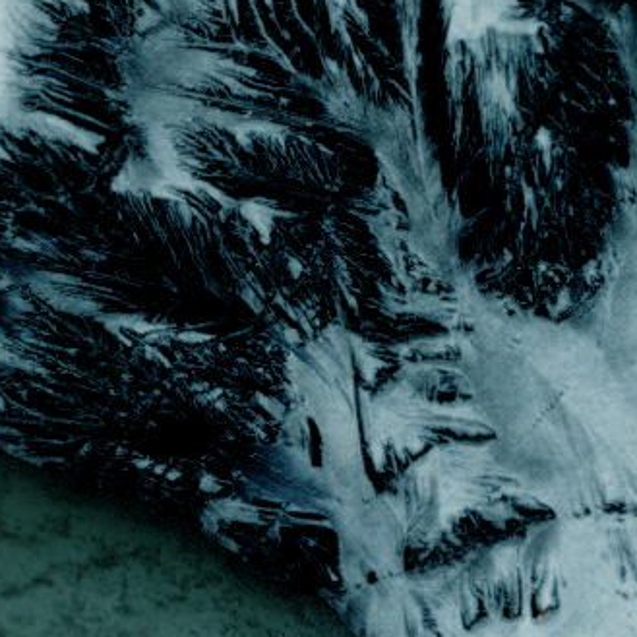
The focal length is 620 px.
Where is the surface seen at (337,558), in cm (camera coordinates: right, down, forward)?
(4, 40, 105)

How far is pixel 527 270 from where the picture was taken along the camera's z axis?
2.87 feet

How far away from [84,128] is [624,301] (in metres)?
0.79

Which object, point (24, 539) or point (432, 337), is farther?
point (432, 337)

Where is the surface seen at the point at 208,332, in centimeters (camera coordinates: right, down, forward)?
(-16, 2, 92)

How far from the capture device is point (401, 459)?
3.20 ft

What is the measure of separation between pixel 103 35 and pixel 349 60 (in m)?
0.34

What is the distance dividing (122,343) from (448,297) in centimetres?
47

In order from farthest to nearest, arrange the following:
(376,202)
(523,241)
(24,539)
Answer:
(376,202), (523,241), (24,539)

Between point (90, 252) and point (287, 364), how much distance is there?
0.32 meters

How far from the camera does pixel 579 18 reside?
770mm

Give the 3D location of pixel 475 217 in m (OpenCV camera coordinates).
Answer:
(0.23, -0.15, 0.86)

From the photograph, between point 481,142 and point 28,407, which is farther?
point 28,407

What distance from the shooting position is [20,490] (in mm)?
839

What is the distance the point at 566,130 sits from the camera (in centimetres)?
78

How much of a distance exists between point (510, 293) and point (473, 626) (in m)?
0.56

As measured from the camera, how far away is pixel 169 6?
2.90 ft

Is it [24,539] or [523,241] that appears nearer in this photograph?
[24,539]

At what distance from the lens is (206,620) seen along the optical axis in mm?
880

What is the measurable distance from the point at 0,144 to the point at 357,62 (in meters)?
0.48

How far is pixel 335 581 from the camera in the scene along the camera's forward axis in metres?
1.06

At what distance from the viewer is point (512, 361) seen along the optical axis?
924 millimetres

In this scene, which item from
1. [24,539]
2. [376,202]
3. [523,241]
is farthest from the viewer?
[376,202]
